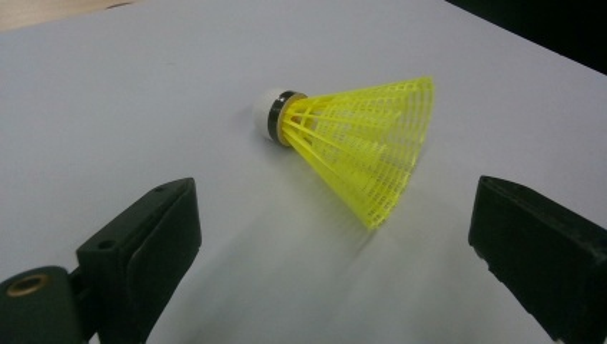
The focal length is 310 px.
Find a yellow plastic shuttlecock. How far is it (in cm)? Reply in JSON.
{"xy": [355, 131], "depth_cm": 11.3}
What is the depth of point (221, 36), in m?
0.218
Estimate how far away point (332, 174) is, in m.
0.125
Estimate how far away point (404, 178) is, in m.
0.158
